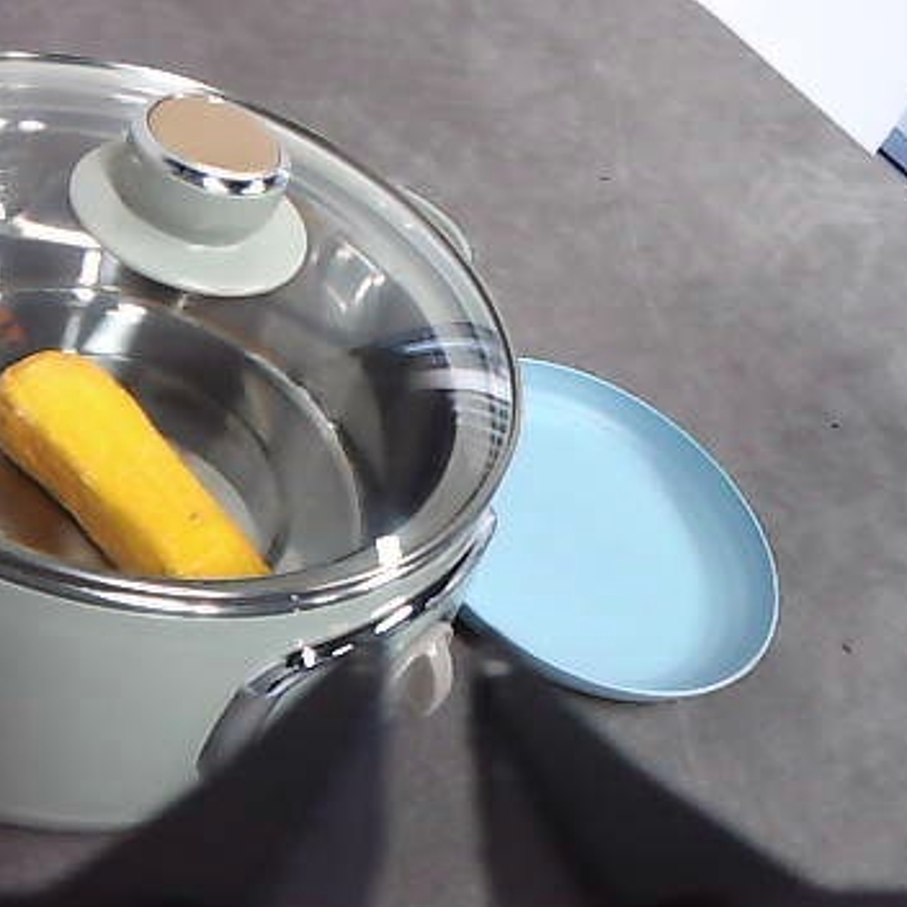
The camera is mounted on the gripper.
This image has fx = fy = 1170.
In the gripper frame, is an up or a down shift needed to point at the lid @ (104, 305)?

Down.

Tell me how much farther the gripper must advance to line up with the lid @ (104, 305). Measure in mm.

295 mm.

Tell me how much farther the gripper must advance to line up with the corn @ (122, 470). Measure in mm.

231 mm.

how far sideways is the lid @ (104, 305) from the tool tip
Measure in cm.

11.6 cm to the left.

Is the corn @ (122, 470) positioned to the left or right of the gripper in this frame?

Left.

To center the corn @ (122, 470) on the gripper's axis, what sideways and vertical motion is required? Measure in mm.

98 mm to the left, then 71 mm down.

